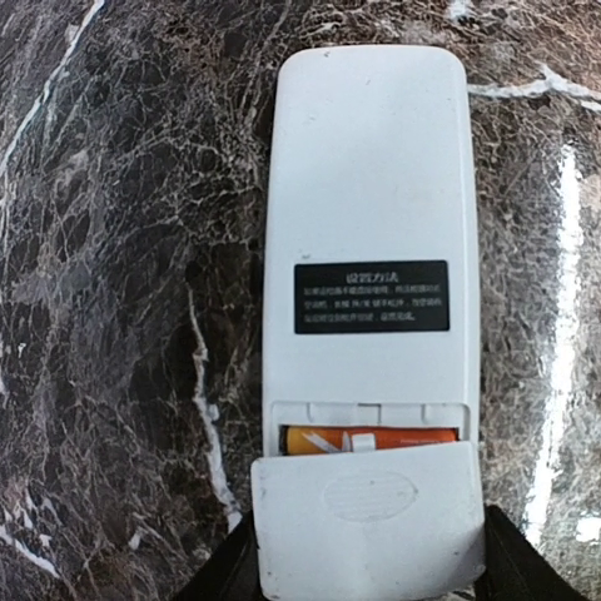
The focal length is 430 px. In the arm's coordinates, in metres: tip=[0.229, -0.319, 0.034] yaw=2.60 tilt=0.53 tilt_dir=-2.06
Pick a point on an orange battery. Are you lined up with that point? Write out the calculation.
Orange battery: pixel (304, 441)
Where the gripper would land: (375, 529)
Offset right in the image ≈ -0.017 m
Offset up in the image ≈ 0.021 m
Image right, in the arm's axes = (cos(yaw), sin(yaw)) = (cos(2.60), sin(2.60)) = (-0.857, 0.516)
Image up, in the arm's axes = (-sin(yaw), cos(yaw)) = (-0.516, -0.857)
Move = offset right · image right + offset up · image up = -0.017 · (-0.857, 0.516) + 0.021 · (-0.516, -0.857) = (0.004, -0.027) m
Goal = tip + move = (0.229, -0.319) + (0.004, -0.027) = (0.233, -0.346) m
Distance to move = √(0.004² + (-0.027)²) = 0.027 m
Lined up (within 0.02 m)? 0.027 ≥ 0.02, so no
